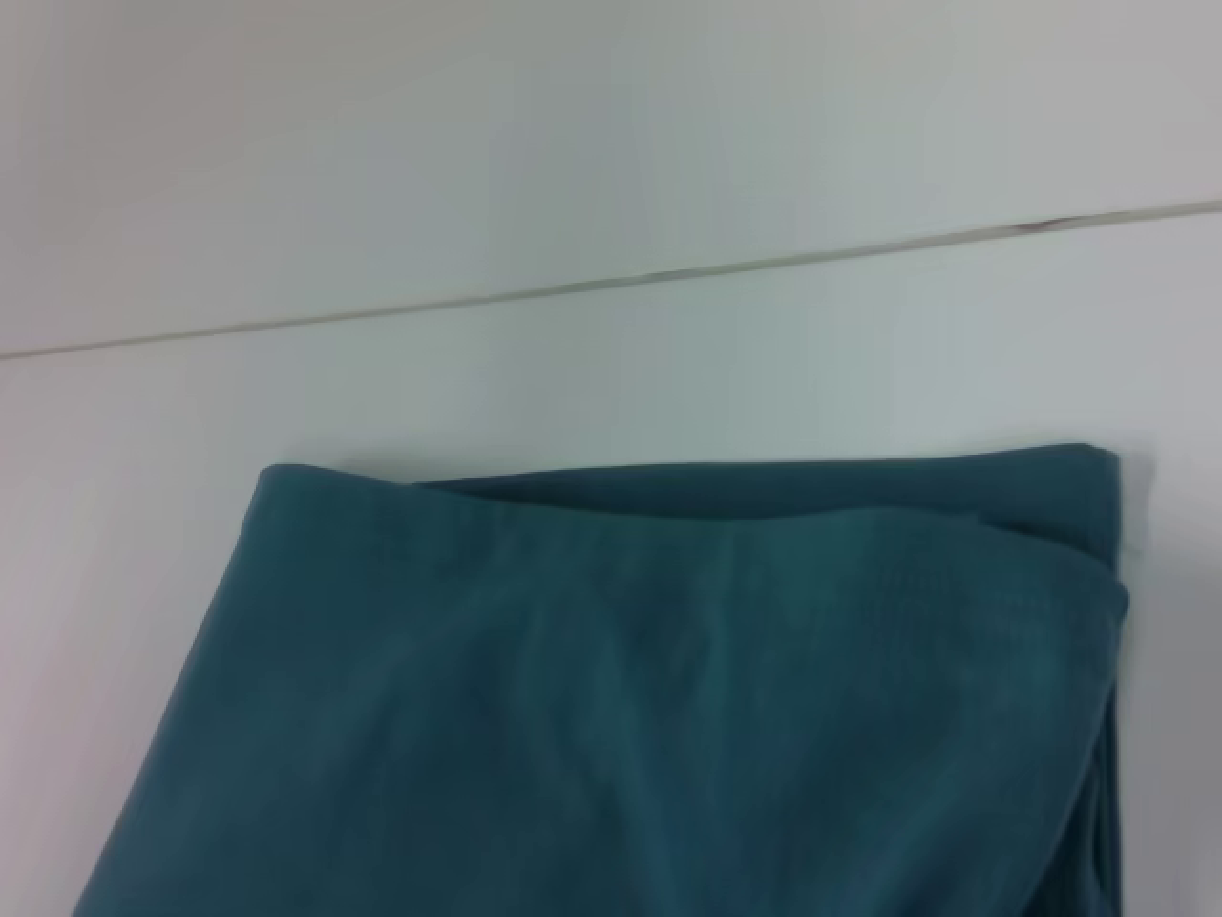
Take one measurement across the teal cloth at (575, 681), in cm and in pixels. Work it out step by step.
Actual size ≈ 23.3 cm
Edge pixels: (180, 681), (1114, 681)
Size in the image = 1114 - 180 = 934 px
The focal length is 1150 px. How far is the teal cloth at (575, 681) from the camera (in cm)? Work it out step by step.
Depth = focal length · actual size / size in the image = 1150 · 23.3 / 934 = 28.7 cm
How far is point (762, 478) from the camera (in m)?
0.306
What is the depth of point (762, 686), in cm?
26.1
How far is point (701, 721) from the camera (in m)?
0.264
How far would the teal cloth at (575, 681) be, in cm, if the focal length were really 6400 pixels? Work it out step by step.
Depth = focal length · actual size / size in the image = 6400 · 23.3 / 934 = 159.7 cm
